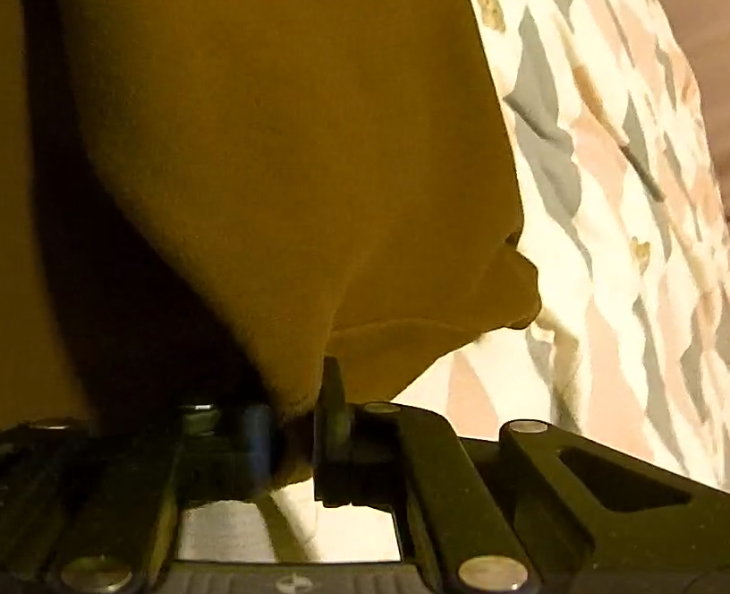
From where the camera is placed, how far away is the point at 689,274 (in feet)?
2.740

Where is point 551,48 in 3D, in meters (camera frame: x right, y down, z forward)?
(0.162, -0.205, 0.526)

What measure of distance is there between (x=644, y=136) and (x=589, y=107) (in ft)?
0.576

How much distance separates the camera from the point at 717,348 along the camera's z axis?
967 millimetres

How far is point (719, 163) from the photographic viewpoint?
5.377 feet

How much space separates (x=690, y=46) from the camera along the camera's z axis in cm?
164.2

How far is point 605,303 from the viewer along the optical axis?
1.697 feet

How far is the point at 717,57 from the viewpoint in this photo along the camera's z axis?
1.601m

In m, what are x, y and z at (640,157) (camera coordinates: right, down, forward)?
(0.315, -0.150, 0.703)

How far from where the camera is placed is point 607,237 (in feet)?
1.829

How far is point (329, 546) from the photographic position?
215 mm

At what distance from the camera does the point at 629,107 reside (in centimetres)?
70.4

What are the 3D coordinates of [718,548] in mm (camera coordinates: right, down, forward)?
(38, 27, 60)
